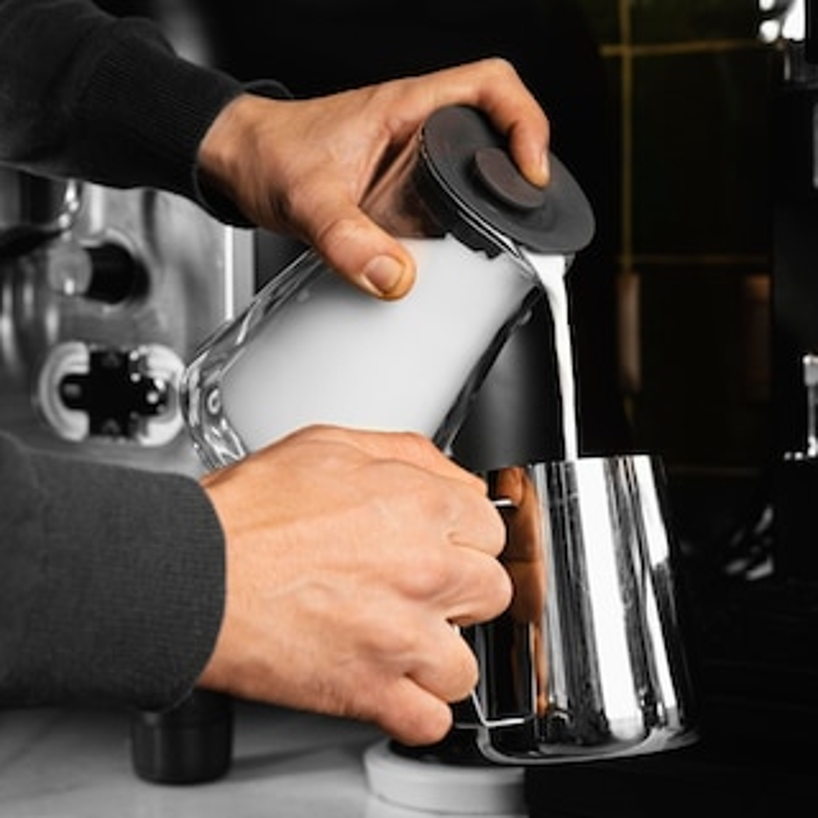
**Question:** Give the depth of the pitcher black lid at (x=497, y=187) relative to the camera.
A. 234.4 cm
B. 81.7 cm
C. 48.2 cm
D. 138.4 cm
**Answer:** D. 138.4 cm

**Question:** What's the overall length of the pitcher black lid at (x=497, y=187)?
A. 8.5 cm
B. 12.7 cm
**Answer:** A. 8.5 cm

